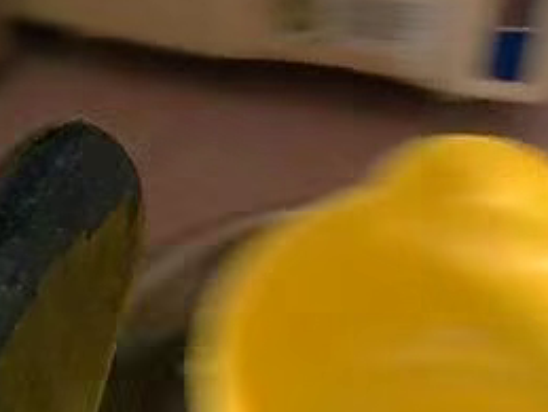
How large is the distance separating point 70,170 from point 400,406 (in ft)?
0.40

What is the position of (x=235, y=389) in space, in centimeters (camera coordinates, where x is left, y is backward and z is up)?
(0.6, -14.4, -3.0)

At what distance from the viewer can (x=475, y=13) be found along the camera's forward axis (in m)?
0.29

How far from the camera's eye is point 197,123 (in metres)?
0.32

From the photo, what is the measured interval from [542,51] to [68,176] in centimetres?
24.0

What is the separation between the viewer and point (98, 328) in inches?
3.49

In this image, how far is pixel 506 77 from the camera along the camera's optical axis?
0.30 meters

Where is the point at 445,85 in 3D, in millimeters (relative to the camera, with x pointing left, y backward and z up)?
(-62, -304, 44)

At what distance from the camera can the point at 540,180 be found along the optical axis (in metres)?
0.20

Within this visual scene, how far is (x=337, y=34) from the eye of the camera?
0.30m

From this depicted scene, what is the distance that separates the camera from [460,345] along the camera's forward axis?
195mm

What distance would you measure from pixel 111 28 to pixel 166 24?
2.3cm

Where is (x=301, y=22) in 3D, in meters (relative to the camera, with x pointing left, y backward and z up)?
(-0.010, -0.302, 0.066)

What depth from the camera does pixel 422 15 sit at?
0.953ft

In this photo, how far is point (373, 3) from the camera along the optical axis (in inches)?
11.49
